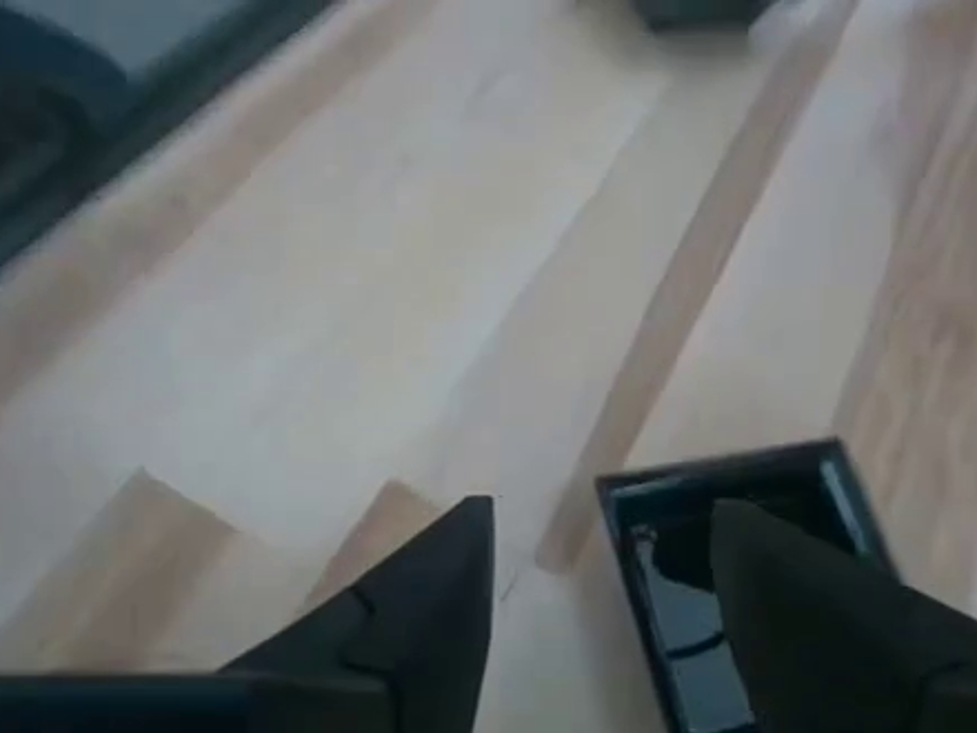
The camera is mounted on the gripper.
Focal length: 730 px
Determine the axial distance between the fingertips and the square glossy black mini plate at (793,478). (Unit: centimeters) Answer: 5.5 centimeters or so.
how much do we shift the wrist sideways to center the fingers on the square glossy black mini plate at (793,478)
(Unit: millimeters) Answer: 49 millimeters to the right, roughly.
